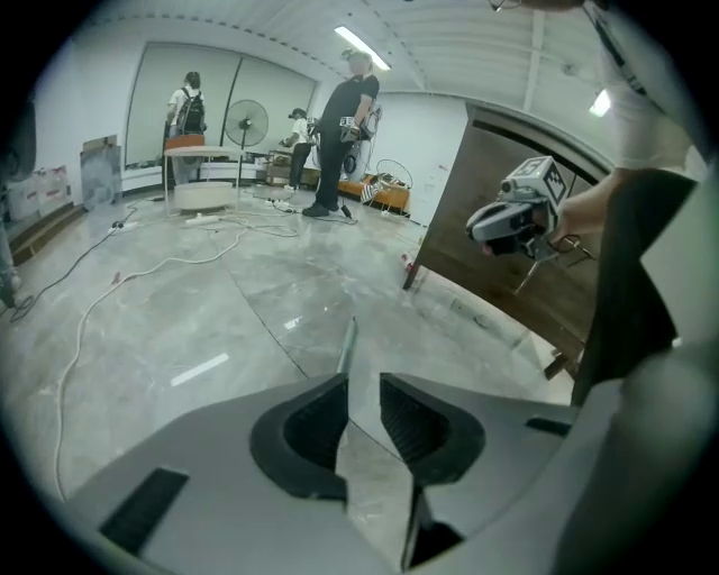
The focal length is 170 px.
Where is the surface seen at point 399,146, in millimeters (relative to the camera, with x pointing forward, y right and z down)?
(2987, 734, -3037)

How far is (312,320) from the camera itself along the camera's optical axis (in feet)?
1.427

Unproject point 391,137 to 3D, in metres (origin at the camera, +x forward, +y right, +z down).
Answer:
(2.986, 0.578, -3.309)

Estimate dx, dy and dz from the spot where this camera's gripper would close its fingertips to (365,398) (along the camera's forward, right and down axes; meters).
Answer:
(0.190, -0.007, 0.167)

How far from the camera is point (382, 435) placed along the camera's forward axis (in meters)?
0.245

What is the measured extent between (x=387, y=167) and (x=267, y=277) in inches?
154.36

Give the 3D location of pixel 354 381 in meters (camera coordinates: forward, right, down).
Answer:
(0.326, -0.023, 0.197)

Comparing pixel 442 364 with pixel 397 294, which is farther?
pixel 397 294

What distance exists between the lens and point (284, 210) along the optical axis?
132.9 cm

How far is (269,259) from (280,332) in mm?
381

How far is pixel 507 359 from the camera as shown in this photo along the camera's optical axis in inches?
19.71

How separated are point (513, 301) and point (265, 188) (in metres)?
3.525

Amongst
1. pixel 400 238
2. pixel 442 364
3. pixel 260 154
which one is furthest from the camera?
pixel 260 154

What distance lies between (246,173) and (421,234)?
3.555 m

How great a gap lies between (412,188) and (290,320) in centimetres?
370.3

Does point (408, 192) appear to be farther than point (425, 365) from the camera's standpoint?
Yes

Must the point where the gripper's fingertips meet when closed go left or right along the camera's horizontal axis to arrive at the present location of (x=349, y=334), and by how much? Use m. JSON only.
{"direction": "left", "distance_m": 0.046}

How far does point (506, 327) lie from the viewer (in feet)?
2.299

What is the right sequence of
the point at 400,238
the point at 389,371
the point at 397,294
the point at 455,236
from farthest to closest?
the point at 400,238 → the point at 397,294 → the point at 455,236 → the point at 389,371

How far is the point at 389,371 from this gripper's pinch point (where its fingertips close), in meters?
0.298

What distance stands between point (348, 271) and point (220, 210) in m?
1.157

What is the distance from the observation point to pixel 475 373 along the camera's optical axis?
1.368 ft

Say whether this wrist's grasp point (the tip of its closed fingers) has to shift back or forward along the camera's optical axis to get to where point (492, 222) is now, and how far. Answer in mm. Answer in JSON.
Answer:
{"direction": "forward", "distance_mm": 83}

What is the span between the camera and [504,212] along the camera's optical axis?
0.630ft

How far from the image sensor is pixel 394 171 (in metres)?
3.248

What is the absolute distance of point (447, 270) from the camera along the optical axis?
59.5 centimetres

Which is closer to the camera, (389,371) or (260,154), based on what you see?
(389,371)
